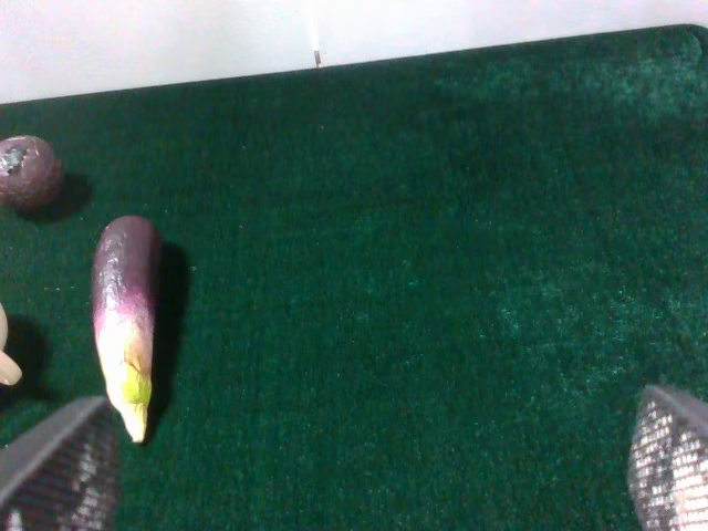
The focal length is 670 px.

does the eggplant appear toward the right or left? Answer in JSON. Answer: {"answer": "left"}
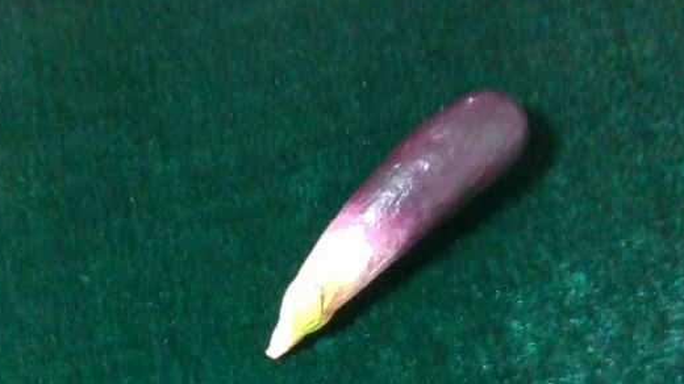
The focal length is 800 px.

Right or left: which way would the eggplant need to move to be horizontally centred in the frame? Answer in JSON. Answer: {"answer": "left"}
